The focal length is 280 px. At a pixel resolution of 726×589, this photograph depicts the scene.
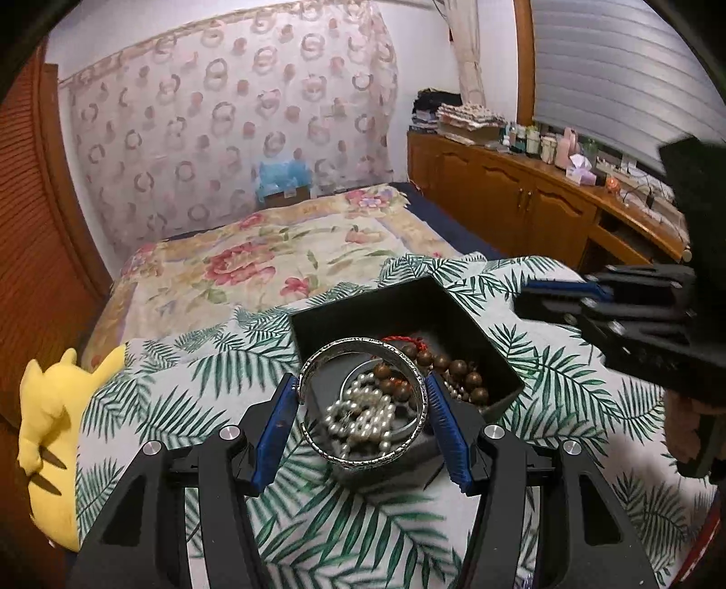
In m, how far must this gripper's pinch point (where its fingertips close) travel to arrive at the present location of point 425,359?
0.100

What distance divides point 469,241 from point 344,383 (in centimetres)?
90.9

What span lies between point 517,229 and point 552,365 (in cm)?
131.6

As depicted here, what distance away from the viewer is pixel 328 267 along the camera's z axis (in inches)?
34.22

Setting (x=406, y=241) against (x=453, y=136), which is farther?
(x=453, y=136)

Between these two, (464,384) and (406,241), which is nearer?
(464,384)

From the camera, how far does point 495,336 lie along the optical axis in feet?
0.849

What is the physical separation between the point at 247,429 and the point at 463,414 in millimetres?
71

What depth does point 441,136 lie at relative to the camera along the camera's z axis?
5.209ft

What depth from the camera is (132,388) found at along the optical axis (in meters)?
0.219

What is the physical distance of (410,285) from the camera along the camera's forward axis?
0.774 feet

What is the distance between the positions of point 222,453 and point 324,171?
6.707ft

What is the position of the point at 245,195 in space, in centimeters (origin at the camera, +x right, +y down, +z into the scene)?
(-81.6, -79.0, 171.5)

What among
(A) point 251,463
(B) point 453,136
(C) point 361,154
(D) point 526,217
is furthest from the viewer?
(C) point 361,154

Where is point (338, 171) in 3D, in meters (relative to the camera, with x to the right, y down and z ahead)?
(-0.173, -0.992, 1.850)

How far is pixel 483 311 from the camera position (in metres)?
0.284

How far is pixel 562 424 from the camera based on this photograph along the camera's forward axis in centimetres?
18.0

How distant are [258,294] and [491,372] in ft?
2.393

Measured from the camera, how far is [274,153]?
162.4 centimetres

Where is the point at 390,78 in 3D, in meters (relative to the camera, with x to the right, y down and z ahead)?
(0.204, -1.656, 1.493)

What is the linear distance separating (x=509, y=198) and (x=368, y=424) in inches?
58.10

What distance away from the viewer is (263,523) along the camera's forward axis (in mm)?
143

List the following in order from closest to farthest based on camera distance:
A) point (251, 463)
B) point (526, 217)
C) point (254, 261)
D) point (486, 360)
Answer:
point (251, 463), point (486, 360), point (254, 261), point (526, 217)

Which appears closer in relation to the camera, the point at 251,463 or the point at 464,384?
the point at 251,463

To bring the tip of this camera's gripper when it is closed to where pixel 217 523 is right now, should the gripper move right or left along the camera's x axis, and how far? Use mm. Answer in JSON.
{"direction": "left", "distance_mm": 31}

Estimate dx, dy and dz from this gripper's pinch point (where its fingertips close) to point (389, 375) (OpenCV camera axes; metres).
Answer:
(0.021, 0.015, 0.073)

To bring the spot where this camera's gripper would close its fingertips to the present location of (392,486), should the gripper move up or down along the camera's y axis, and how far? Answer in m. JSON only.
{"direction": "down", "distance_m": 0.090}
